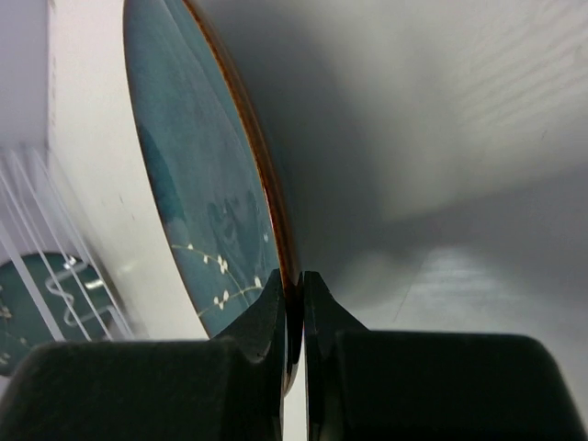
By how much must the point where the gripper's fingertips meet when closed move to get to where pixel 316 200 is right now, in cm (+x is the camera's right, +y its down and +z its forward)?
(1.1, -3.4, 2.9)

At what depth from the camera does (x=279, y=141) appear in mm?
181

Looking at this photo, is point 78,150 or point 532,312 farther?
point 78,150

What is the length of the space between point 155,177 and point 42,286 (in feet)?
1.565

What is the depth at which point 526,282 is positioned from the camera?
0.389 ft

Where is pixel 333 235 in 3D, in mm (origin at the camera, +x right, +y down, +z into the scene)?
(17, 6, 178)

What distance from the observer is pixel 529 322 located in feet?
0.404

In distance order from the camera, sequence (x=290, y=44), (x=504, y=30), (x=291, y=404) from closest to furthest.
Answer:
(x=504, y=30) < (x=290, y=44) < (x=291, y=404)

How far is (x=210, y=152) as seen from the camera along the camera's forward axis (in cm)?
20.8

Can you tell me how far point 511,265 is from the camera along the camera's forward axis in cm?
12.0

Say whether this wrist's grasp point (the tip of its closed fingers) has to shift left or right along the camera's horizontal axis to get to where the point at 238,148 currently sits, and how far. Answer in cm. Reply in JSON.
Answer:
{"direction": "left", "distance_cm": 2.9}

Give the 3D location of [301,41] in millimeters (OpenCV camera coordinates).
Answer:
(1, -74, 148)

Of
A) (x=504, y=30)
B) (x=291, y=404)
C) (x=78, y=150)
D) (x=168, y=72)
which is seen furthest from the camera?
(x=78, y=150)

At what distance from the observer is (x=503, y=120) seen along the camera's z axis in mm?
106

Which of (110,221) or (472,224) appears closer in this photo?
(472,224)

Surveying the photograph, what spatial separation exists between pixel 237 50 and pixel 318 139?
0.210 feet

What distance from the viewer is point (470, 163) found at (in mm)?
118

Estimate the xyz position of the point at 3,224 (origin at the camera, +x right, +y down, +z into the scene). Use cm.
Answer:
(-49.9, 0.3, 60.4)

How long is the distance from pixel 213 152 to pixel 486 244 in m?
0.148

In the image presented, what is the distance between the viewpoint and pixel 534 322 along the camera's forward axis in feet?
0.400

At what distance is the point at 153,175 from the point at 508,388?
0.899 ft

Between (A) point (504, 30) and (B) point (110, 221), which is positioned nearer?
(A) point (504, 30)

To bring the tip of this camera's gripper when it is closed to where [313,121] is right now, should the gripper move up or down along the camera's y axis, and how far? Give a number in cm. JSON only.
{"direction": "up", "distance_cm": 6.8}

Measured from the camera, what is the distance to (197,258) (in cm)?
26.3

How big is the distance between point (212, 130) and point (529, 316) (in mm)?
169

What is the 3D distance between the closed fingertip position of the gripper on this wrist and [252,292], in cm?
7.9
